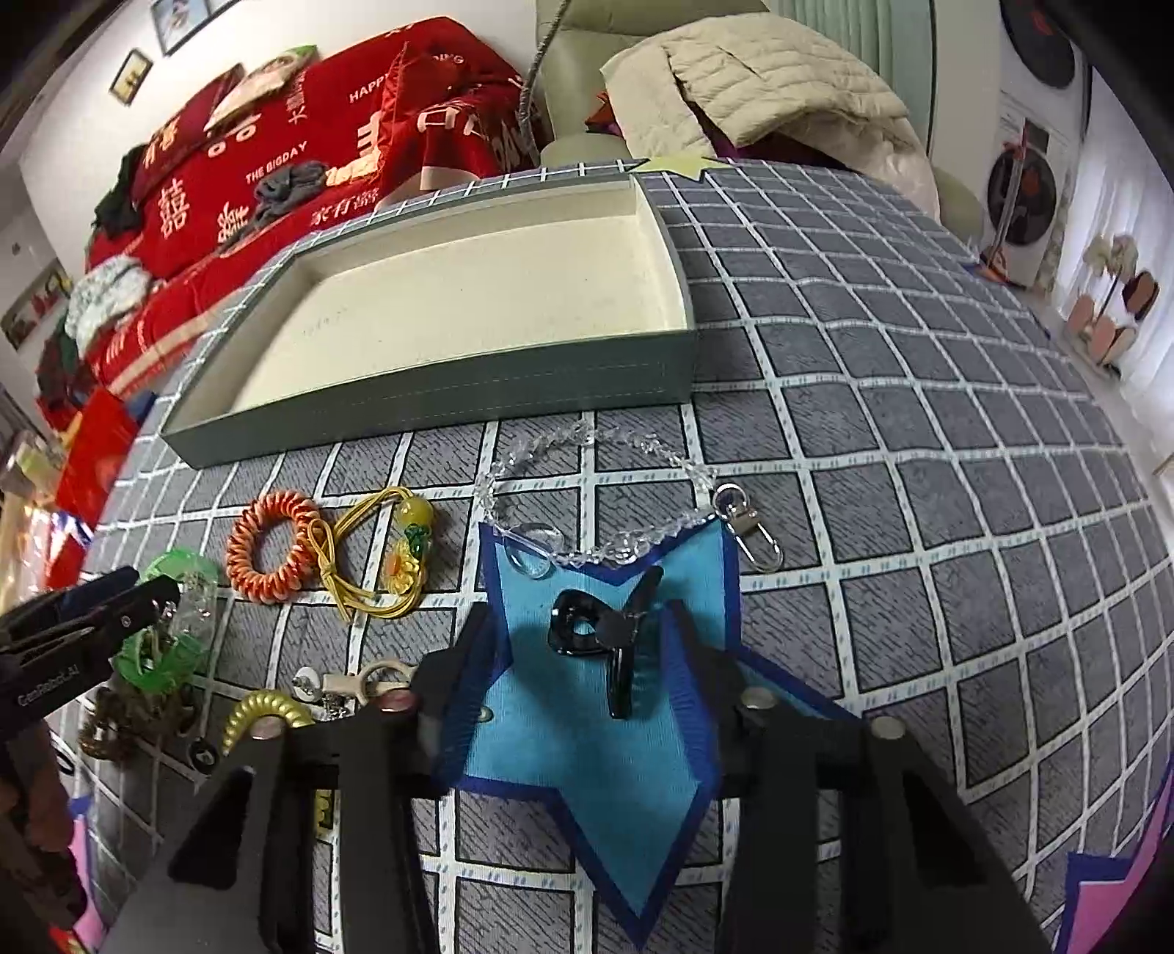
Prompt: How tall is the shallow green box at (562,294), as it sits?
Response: 1.4 inches

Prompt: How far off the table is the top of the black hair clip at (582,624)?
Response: 0.6 inches

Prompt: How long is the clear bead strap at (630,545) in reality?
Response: 3.4 inches

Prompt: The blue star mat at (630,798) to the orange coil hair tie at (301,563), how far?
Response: 5.5 inches

